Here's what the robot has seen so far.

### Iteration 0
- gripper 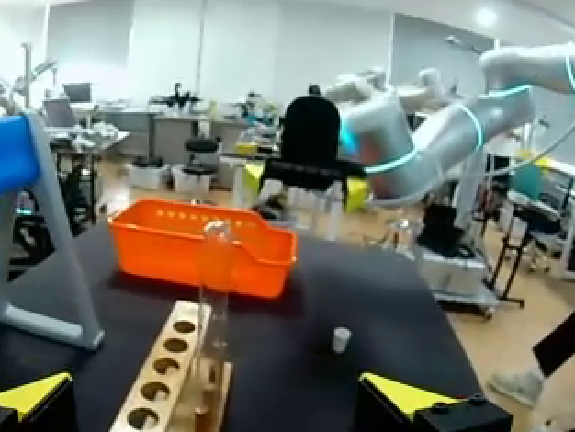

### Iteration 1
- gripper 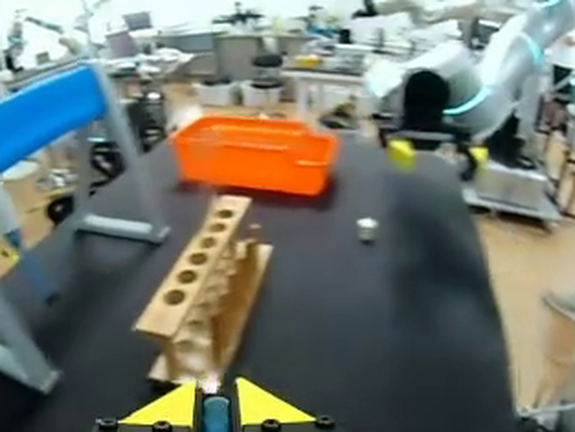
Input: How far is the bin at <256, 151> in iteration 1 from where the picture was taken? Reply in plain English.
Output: The bin at <256, 151> in iteration 1 sits about 0.65 m away.
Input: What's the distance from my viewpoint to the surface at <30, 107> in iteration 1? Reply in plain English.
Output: It's about 0.33 m away.

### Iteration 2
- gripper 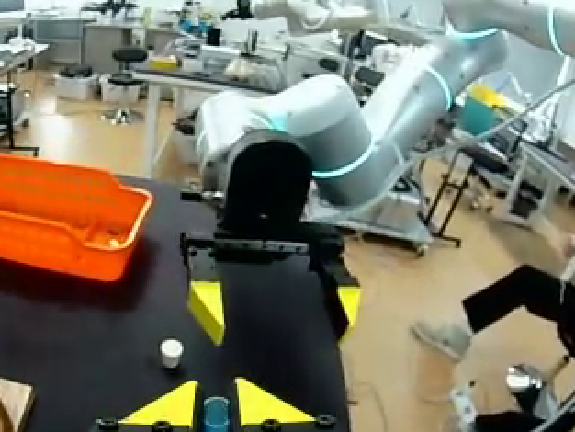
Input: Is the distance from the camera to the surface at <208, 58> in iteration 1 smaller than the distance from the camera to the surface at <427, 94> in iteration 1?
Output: No.
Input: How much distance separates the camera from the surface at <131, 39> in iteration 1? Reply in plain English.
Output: 2.25 m from the camera.
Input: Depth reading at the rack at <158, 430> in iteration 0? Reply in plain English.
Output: It's roughly 0.22 m from the lens.
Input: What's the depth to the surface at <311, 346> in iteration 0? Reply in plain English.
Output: 0.49 m, roughly.
